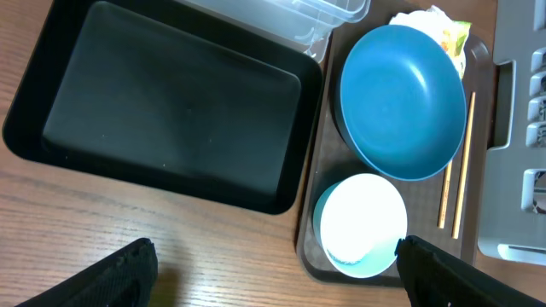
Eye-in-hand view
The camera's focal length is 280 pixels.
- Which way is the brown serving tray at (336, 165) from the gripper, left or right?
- Right.
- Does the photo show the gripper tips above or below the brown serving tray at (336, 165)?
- Below.
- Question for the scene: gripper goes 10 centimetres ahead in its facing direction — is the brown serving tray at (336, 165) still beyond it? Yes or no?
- Yes.
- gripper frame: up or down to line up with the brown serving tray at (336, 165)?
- Down.
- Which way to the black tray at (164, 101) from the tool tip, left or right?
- Left.
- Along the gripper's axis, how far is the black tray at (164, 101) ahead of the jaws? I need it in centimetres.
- About 22.7 centimetres.
